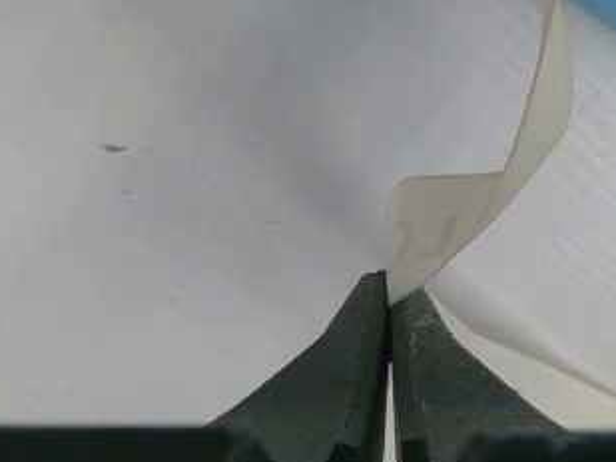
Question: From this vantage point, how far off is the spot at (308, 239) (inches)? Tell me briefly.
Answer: 9.1 inches or so.

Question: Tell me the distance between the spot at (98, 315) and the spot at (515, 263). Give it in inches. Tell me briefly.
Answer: I'd say 5.1 inches.

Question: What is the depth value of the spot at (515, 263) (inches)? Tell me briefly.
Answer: It's about 8.6 inches away.

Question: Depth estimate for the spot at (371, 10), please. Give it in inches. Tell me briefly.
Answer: 7.8 inches.

